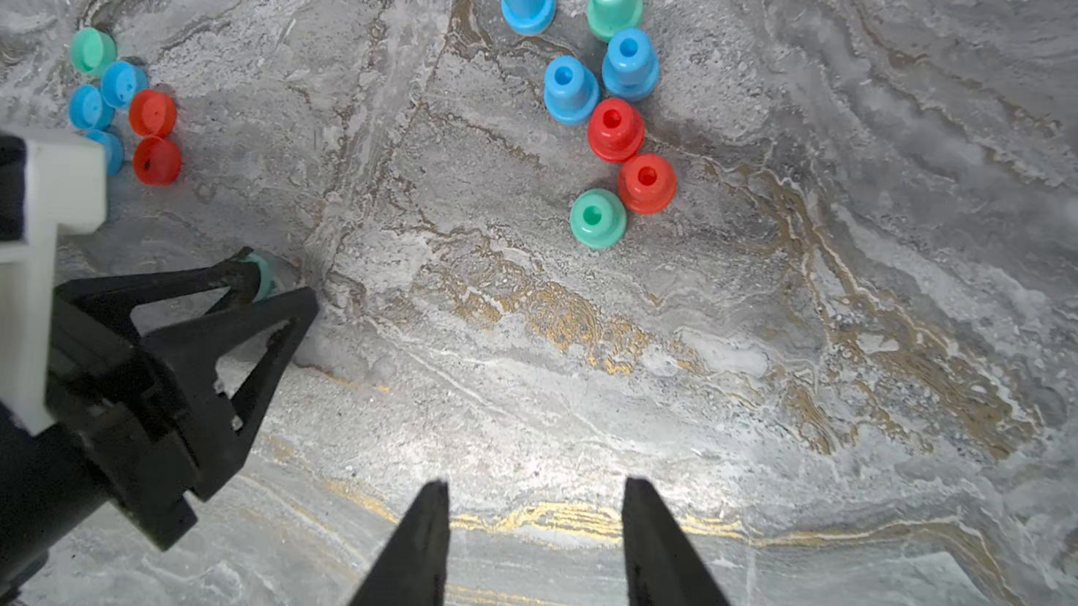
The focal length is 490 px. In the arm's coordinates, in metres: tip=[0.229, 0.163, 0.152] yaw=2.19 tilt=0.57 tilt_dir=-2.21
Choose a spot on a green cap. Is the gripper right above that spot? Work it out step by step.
Green cap: pixel (598, 214)
Going straight down, the gripper lands at: (601, 367)
Error right in the image ≈ 0.001 m
Error up in the image ≈ 0.067 m
Image right, in the arm's axes = (cos(yaw), sin(yaw)) = (cos(2.19), sin(2.19)) = (-0.580, 0.814)
Image up, in the arm's axes = (-sin(yaw), cos(yaw)) = (-0.814, -0.580)
Move = error right · image right + error up · image up = 0.001 · (-0.580, 0.814) + 0.067 · (-0.814, -0.580) = (-0.055, -0.038) m
Goal = tip + move = (0.229, 0.163) + (-0.055, -0.038) = (0.174, 0.125) m
Distance to move = √((-0.055)² + (-0.038)²) = 0.067 m
Lined up (within 0.02 m)? 0.067 ≥ 0.02, so no
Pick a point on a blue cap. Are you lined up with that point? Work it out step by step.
Blue cap: pixel (125, 80)
Going straight down, the gripper lands at: (601, 367)
Error right in the image ≈ -0.284 m
Error up in the image ≈ 0.149 m
Image right, in the arm's axes = (cos(yaw), sin(yaw)) = (cos(2.19), sin(2.19)) = (-0.580, 0.814)
Image up, in the arm's axes = (-sin(yaw), cos(yaw)) = (-0.814, -0.580)
Move = error right · image right + error up · image up = -0.284 · (-0.580, 0.814) + 0.149 · (-0.814, -0.580) = (0.043, -0.318) m
Goal = tip + move = (0.229, 0.163) + (0.043, -0.318) = (0.272, -0.155) m
Distance to move = √(0.043² + (-0.318)²) = 0.321 m
Lined up (within 0.02 m)? 0.321 ≥ 0.02, so no
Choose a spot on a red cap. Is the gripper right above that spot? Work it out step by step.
Red cap: pixel (618, 125)
Going straight down, the gripper lands at: (601, 367)
Error right in the image ≈ 0.009 m
Error up in the image ≈ 0.103 m
Image right, in the arm's axes = (cos(yaw), sin(yaw)) = (cos(2.19), sin(2.19)) = (-0.580, 0.814)
Image up, in the arm's axes = (-sin(yaw), cos(yaw)) = (-0.814, -0.580)
Move = error right · image right + error up · image up = 0.009 · (-0.580, 0.814) + 0.103 · (-0.814, -0.580) = (-0.089, -0.052) m
Goal = tip + move = (0.229, 0.163) + (-0.089, -0.052) = (0.140, 0.111) m
Distance to move = √((-0.089)² + (-0.052)²) = 0.103 m
Lined up (within 0.02 m)? 0.103 ≥ 0.02, so no
